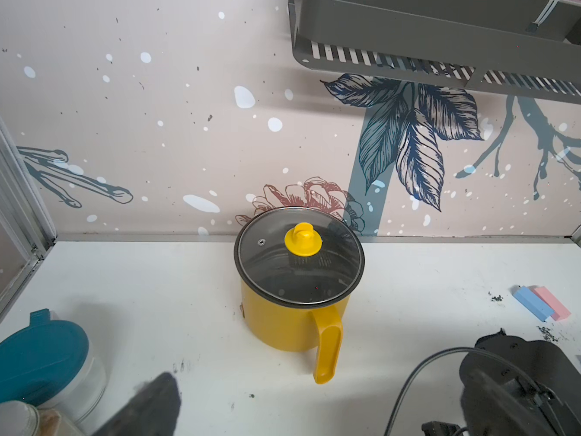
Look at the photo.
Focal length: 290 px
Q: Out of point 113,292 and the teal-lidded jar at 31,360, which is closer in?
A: The teal-lidded jar at 31,360
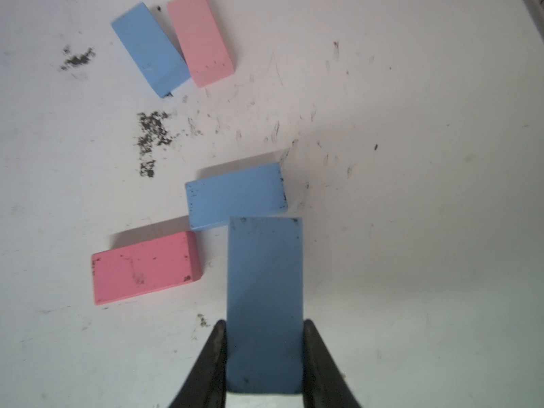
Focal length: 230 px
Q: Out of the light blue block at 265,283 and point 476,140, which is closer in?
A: The light blue block at 265,283
